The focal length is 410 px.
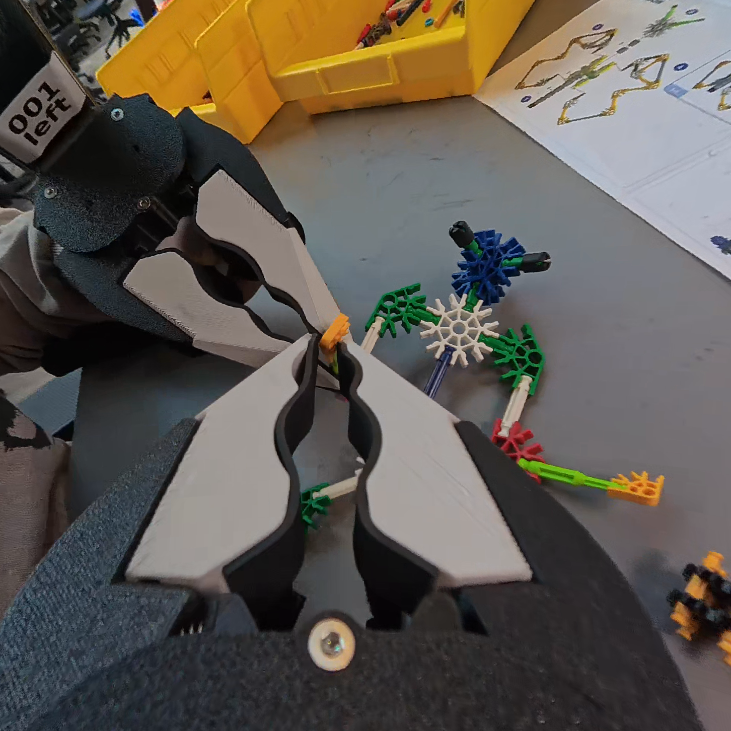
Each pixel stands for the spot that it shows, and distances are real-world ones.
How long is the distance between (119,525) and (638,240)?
0.850 ft

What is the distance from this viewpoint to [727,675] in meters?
0.13

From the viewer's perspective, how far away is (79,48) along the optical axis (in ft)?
14.60

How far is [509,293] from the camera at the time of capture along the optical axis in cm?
23.5

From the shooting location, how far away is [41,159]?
16.5cm

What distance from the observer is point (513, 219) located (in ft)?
0.86

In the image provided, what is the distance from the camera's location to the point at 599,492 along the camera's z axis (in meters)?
0.17

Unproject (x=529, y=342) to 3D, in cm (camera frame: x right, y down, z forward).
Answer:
(7.8, -1.1, 20.7)

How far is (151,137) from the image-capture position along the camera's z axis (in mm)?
168

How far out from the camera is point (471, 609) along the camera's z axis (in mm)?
60

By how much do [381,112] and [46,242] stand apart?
0.30 meters

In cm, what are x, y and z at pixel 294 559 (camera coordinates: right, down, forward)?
(-1.4, 3.7, 7.4)

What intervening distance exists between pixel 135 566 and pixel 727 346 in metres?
0.23

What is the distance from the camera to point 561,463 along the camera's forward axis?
0.18m

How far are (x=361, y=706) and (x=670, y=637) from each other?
14.7cm

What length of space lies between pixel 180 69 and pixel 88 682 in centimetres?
70.3

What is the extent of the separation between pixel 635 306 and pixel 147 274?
0.732 feet

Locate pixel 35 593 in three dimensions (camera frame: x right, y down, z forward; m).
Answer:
(-0.050, 0.034, 0.055)
